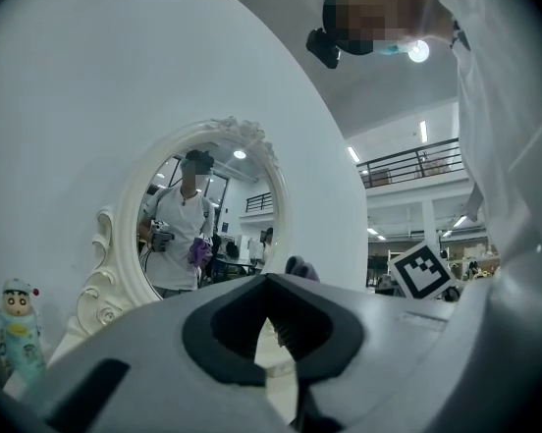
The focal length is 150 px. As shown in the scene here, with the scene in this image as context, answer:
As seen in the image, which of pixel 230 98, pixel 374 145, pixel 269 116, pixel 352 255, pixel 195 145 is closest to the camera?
pixel 195 145

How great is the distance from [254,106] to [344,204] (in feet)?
3.04

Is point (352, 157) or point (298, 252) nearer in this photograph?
point (298, 252)

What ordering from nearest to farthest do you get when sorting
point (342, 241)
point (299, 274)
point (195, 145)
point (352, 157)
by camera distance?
1. point (299, 274)
2. point (195, 145)
3. point (342, 241)
4. point (352, 157)

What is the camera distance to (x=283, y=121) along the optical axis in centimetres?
64.6

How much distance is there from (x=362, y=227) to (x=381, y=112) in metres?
3.73

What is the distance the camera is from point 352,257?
113.2 cm

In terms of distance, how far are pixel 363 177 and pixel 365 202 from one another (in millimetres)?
2537

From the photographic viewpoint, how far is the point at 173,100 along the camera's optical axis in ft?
1.00

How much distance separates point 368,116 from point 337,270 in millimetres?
4363

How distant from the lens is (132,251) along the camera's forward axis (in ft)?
0.82

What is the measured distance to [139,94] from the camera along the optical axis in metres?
0.24

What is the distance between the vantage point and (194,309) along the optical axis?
6.4 centimetres

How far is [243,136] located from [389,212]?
4022 mm

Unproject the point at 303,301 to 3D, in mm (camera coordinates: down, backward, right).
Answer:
(47, -76, 18)

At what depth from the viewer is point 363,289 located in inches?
56.28

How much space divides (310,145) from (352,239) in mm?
843

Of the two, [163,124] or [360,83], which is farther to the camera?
[360,83]

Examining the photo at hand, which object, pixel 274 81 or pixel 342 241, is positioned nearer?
pixel 274 81

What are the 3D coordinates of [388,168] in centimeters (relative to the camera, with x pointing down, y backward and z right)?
(-117.2, -316.9, 302.1)

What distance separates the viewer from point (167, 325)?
0.05 m

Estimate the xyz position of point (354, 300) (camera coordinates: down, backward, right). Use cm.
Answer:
(4.6, -7.0, 4.6)

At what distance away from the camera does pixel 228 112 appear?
431 millimetres
